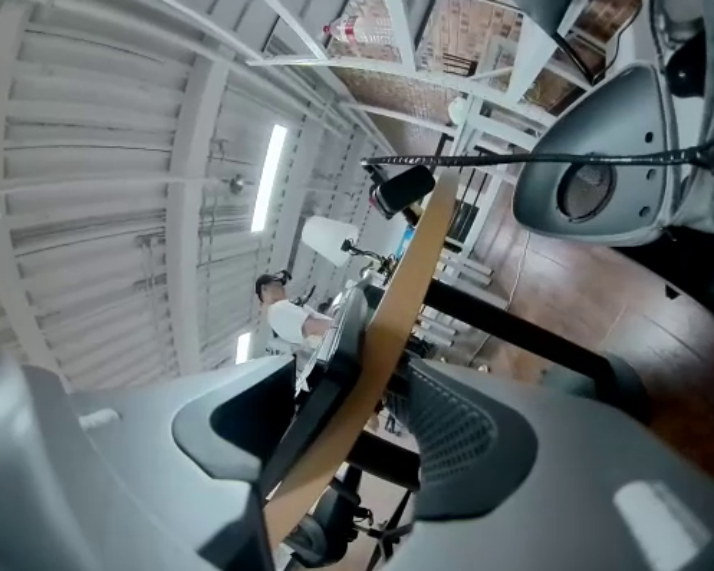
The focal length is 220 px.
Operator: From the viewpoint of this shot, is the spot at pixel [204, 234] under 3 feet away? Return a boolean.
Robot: False
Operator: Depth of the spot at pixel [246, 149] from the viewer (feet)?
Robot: 7.3 feet.
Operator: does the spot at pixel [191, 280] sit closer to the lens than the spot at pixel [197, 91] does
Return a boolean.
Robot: False
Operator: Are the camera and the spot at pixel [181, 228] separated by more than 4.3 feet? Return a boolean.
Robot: True
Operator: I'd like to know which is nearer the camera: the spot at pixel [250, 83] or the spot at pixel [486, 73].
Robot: The spot at pixel [486, 73].
